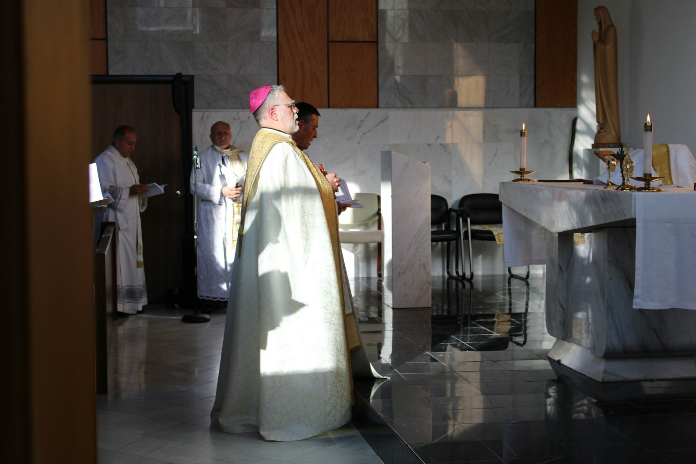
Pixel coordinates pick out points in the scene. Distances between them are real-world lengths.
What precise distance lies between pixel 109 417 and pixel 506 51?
287 inches

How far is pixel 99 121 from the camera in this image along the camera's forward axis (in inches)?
328

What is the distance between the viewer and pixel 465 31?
9.34m

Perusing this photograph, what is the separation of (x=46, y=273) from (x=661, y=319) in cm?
403

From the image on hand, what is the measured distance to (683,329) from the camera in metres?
3.93

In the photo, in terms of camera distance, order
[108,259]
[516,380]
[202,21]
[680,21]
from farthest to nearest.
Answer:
1. [202,21]
2. [680,21]
3. [108,259]
4. [516,380]

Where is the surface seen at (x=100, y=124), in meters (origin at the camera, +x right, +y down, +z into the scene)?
(-2.86, -1.24, 8.34)

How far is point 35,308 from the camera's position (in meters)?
0.34

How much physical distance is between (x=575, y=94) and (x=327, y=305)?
718 centimetres

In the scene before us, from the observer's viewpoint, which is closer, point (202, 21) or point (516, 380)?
point (516, 380)

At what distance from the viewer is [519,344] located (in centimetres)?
493

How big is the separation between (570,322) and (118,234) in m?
4.68

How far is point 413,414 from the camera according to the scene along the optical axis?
133 inches

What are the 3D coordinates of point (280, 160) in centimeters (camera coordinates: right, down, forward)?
(-33, -35, 350)

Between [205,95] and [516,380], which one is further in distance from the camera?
[205,95]

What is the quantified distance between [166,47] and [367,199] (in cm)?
310

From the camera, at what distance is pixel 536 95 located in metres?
9.51

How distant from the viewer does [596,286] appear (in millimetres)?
3923

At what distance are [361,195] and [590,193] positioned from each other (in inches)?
218

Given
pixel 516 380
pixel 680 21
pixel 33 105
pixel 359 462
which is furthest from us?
pixel 680 21

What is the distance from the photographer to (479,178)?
9392 millimetres

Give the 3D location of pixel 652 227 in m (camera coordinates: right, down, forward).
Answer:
(1.37, -0.02, 3.25)

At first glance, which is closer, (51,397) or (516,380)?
(51,397)
